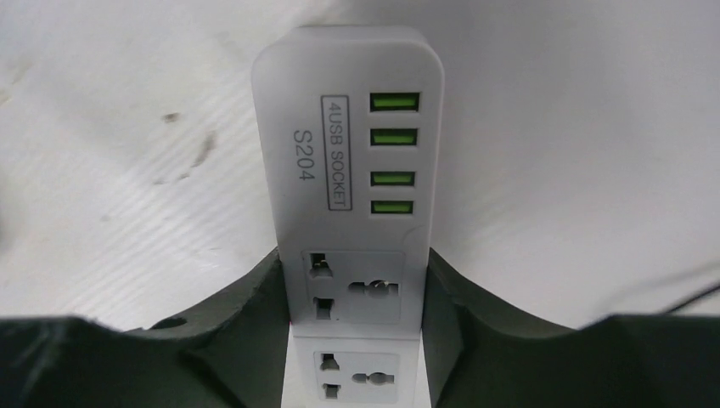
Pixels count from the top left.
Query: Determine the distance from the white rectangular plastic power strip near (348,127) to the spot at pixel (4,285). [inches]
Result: Roughly 8.2in.
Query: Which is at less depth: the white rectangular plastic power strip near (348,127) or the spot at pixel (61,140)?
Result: That would be the white rectangular plastic power strip near (348,127).
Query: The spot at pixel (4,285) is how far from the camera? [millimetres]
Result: 186mm from the camera.
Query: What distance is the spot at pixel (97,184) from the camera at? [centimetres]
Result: Around 15.3cm.
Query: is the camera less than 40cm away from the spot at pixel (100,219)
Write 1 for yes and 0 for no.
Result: 1
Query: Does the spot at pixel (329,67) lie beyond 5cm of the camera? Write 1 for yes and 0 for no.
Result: 1
